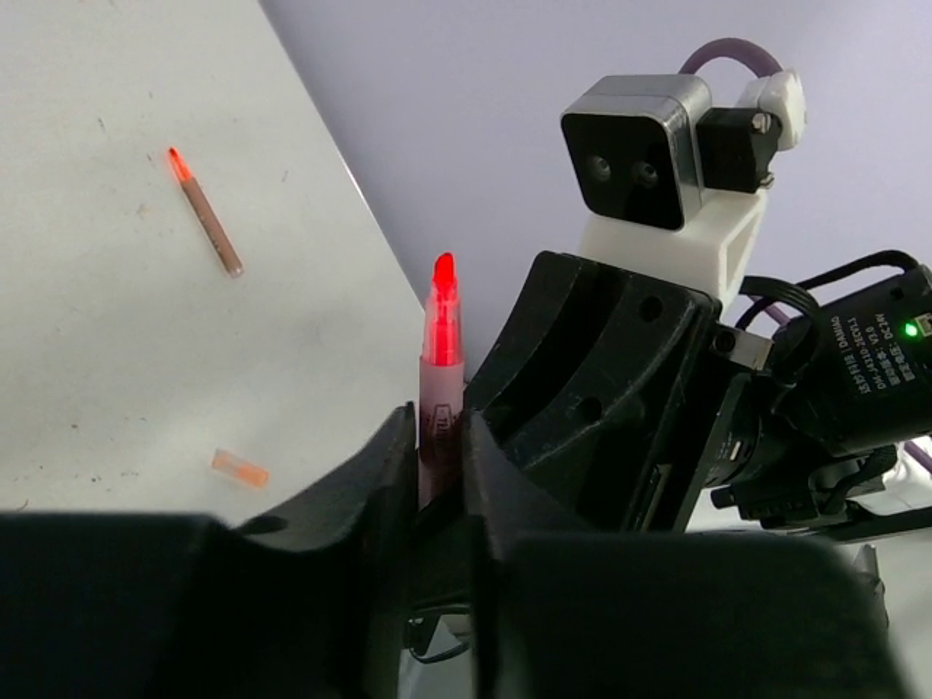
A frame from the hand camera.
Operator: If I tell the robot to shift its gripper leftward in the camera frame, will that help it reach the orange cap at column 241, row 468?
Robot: yes
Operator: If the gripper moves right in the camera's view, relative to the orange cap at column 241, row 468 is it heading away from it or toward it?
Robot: away from it
